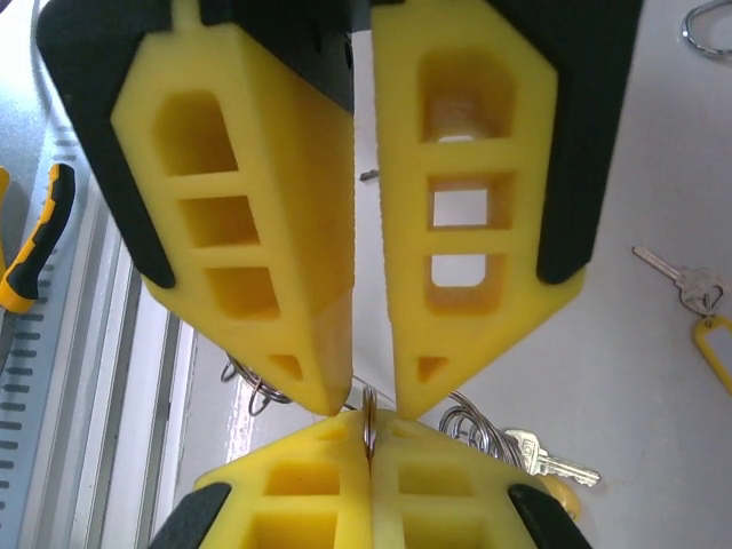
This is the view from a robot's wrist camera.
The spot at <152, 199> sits 0.06 metres from the camera.
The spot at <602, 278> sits 0.25 metres from the camera.
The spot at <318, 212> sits 0.08 metres from the camera.
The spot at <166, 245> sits 0.06 metres from the camera.
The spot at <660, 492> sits 0.23 metres from the camera.
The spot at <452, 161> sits 0.05 metres from the camera.
